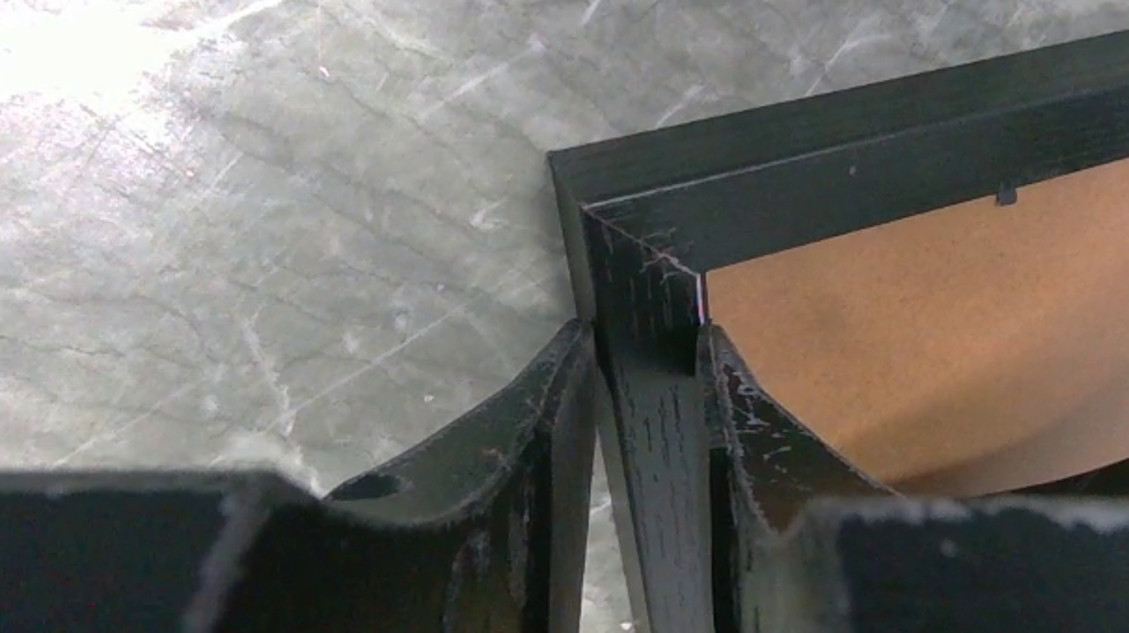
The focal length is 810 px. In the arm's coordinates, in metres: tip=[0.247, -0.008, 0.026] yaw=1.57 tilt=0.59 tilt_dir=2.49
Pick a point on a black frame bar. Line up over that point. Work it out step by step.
Black frame bar: at (692, 198)
Where the gripper would land: (616, 288)
Gap right in the picture ~ 0.006 m
Gap up in the picture ~ 0.028 m
Picture right, in the arm's axes = (cos(yaw), sin(yaw)) = (cos(1.57), sin(1.57)) = (0.001, 1.000)
Picture up, in the arm's axes = (-sin(yaw), cos(yaw)) = (-1.000, 0.001)
Move = gap right * picture right + gap up * picture up = 0.006 * (0.001, 1.000) + 0.028 * (-1.000, 0.001) = (-0.028, 0.006) m
Target = tip + move = (0.247, -0.008) + (-0.028, 0.006) = (0.219, -0.002) m
Distance to move = sqrt((-0.028)**2 + 0.006**2) = 0.029 m
Lined up before the move (within 0.02 m)? 0.029 >= 0.02, so no
